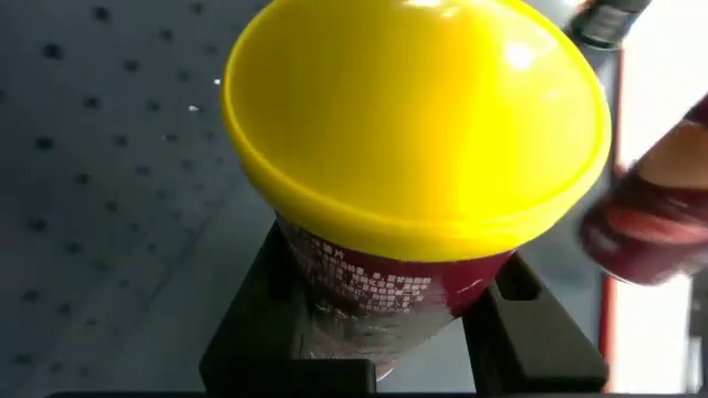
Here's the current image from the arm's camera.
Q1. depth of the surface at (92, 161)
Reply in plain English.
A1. From the lens, the surface at (92, 161) is about 16.7 cm away.

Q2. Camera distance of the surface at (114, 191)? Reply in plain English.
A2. As far as I can tell, the surface at (114, 191) is 18.4 cm from the camera.

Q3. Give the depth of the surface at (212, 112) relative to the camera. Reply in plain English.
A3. The distance from the camera to the surface at (212, 112) is 23.2 cm.

